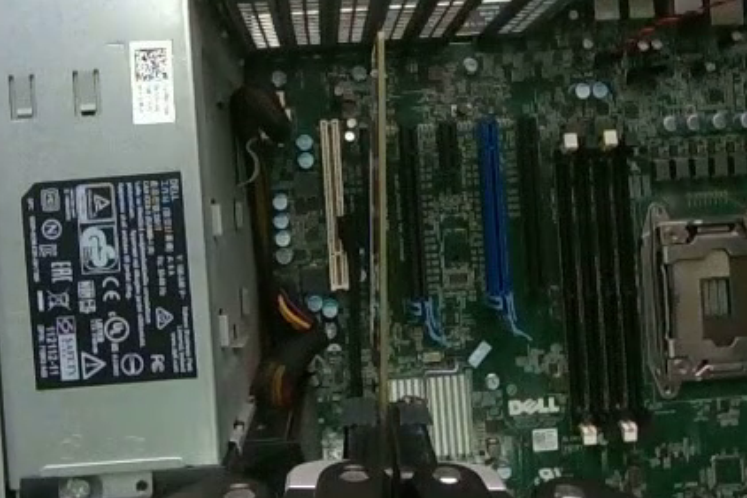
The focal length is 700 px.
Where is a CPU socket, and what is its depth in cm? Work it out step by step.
Pixel: (716, 291)
Endpoints: (707, 219), (722, 378)
Size in pixels = sqrt((722 - 707)**2 + (378 - 219)**2) = 160 px
True size ~ 8.3 cm
Depth = focal length * true size / size in pixels = 700 * 8.3 / 160 = 36.3 cm
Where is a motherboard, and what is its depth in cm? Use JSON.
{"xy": [623, 296], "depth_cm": 36.2}
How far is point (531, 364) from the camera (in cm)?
36.3
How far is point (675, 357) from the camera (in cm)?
35.9
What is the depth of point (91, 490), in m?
0.22
